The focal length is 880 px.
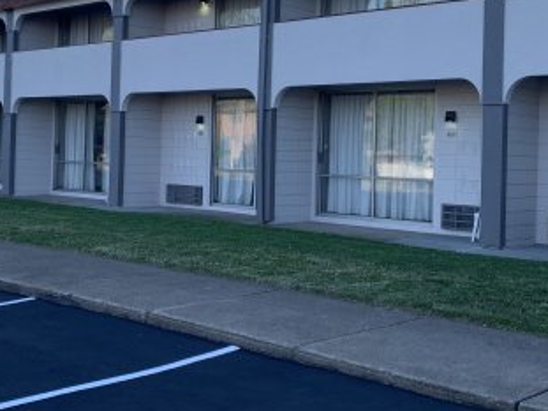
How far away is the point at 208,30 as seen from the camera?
19.1 meters

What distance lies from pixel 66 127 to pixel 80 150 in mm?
908

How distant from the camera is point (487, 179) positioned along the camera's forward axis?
586 inches

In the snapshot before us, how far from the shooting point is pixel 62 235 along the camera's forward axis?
14.6 m

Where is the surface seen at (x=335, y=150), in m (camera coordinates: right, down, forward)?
(1.30, -1.17, 18.87)

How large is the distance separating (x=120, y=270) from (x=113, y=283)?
0.93 metres

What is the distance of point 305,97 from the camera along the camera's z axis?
1865 cm

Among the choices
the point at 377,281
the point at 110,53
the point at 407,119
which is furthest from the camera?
the point at 110,53

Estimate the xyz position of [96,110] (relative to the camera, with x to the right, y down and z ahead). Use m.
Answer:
(-4.99, -2.66, 24.24)

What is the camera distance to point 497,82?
579 inches

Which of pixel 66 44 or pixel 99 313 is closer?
pixel 99 313

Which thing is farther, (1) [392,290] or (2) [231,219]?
(2) [231,219]

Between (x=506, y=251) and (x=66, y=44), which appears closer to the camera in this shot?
(x=506, y=251)

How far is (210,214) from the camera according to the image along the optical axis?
65.6 feet

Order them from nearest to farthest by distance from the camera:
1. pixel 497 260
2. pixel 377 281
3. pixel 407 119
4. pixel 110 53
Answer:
pixel 377 281 → pixel 497 260 → pixel 407 119 → pixel 110 53

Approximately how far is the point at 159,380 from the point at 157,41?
1438 cm

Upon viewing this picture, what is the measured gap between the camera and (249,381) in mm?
6792

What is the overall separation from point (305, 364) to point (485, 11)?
9.24 metres

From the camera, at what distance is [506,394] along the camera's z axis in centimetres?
639

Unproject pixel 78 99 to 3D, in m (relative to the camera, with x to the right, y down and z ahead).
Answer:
(-5.54, -2.99, 24.45)

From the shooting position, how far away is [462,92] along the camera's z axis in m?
16.8

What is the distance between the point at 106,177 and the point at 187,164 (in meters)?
3.31

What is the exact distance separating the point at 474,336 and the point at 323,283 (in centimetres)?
281
